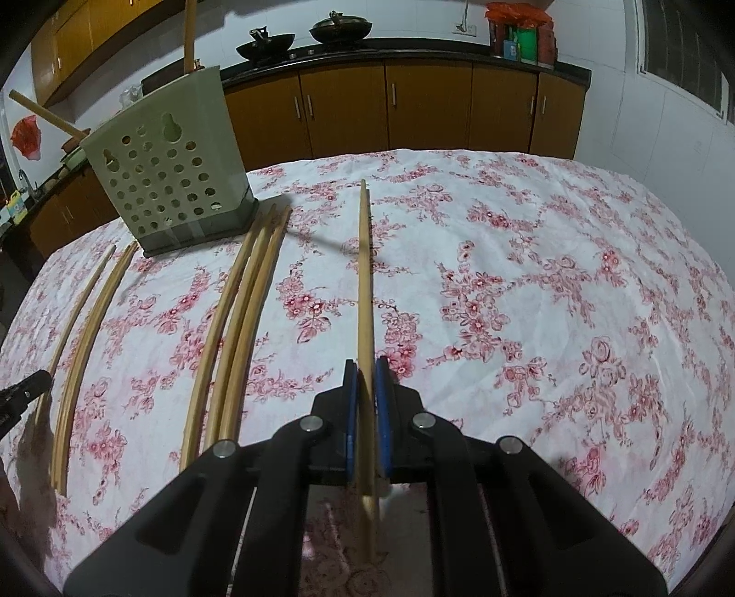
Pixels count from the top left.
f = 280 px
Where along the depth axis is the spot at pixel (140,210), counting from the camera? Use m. 0.185m
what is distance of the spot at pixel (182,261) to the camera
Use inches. 8.3in
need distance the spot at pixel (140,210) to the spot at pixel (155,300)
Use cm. 8.8cm
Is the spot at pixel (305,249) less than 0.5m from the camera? Yes
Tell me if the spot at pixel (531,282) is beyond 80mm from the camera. Yes
